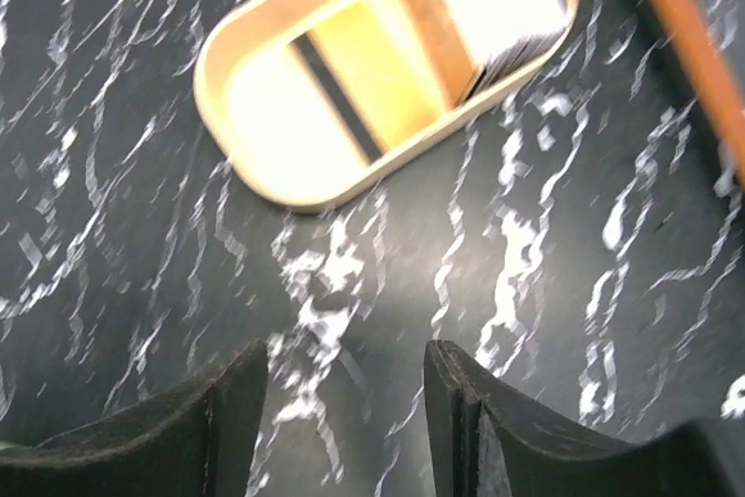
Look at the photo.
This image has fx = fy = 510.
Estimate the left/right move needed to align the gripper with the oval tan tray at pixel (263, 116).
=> Just about 5.0 cm left.
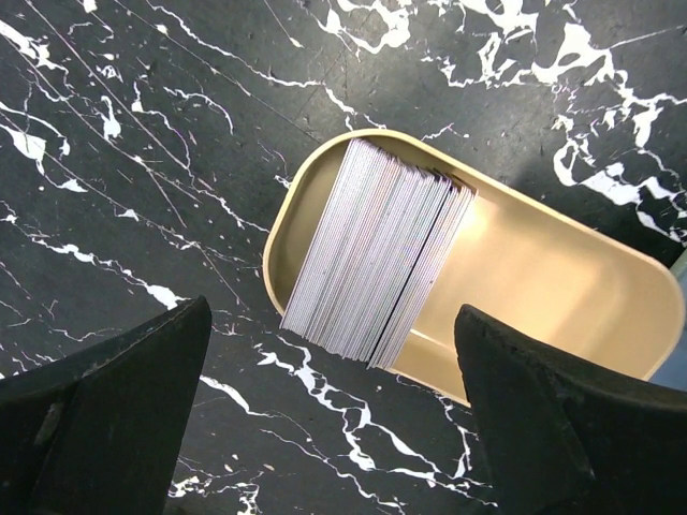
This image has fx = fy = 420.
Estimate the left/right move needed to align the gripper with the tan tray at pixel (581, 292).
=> Just about 13.4 cm right.
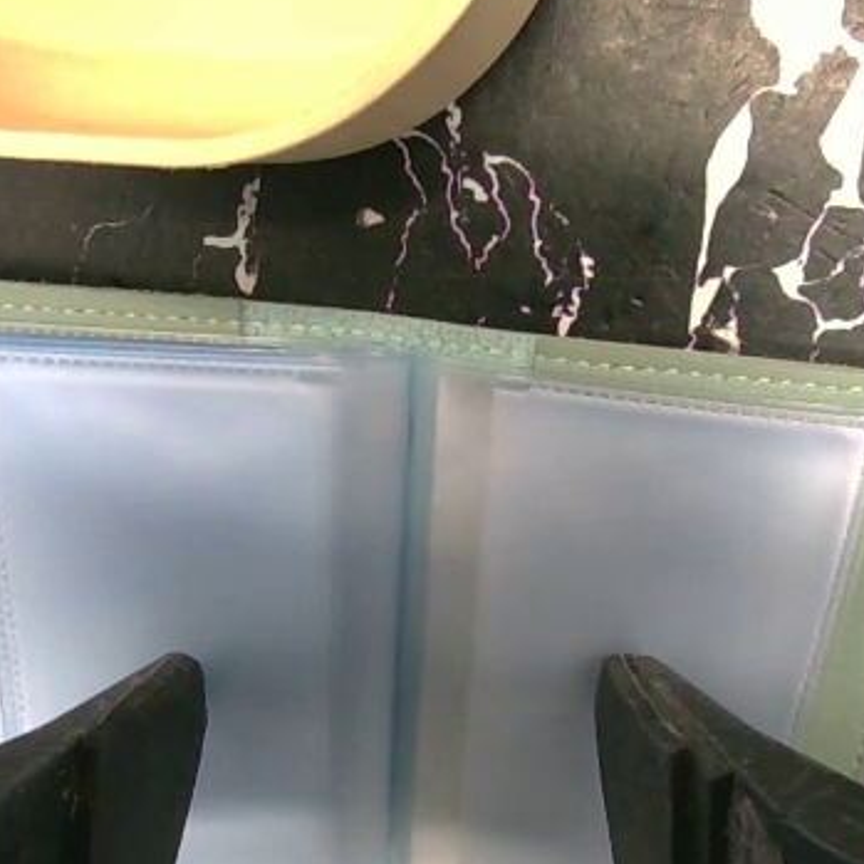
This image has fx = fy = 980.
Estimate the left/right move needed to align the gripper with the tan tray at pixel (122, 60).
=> Just about 3.6 cm left.
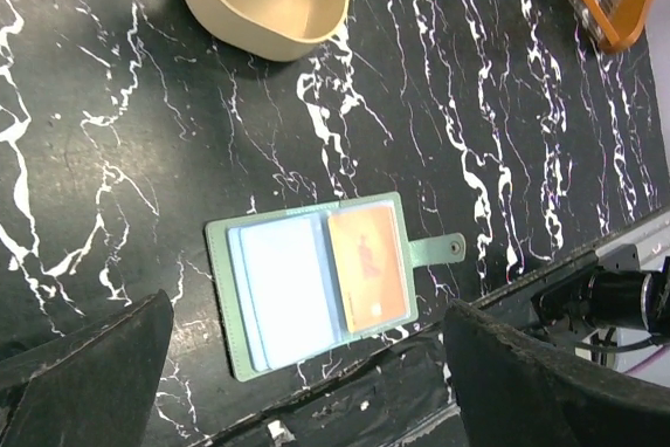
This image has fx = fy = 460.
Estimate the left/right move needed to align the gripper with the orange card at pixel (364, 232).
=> Just about 4.0 cm right.
